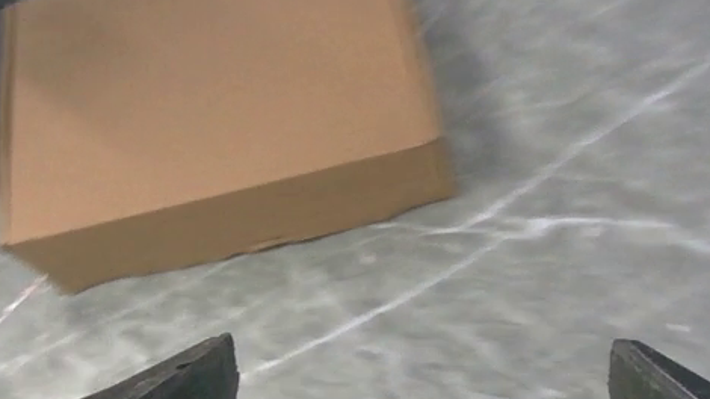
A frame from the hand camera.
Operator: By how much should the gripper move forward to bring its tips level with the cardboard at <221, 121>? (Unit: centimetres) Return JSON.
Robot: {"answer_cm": 23}
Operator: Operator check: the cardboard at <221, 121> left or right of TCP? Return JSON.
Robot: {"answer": "left"}
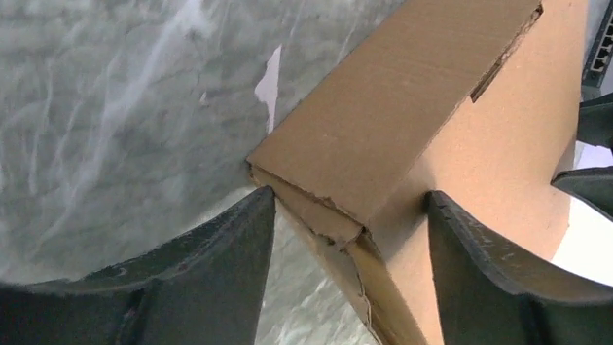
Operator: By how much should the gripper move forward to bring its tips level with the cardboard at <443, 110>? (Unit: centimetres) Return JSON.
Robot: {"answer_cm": 2}
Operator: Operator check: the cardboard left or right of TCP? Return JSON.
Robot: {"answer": "right"}
